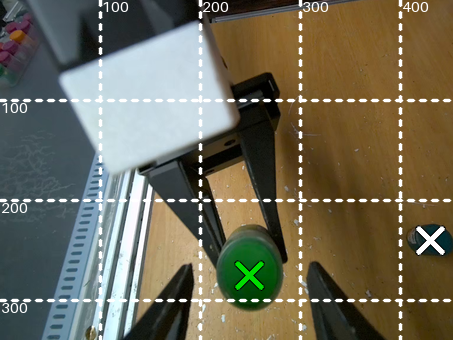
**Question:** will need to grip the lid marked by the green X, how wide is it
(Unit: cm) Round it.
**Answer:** 3 centimeters

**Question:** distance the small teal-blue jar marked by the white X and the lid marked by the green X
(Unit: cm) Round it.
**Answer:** 26 centimeters

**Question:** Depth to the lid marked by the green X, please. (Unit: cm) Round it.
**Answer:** 9 centimeters

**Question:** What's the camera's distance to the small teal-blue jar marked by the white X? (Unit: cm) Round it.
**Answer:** 24 centimeters

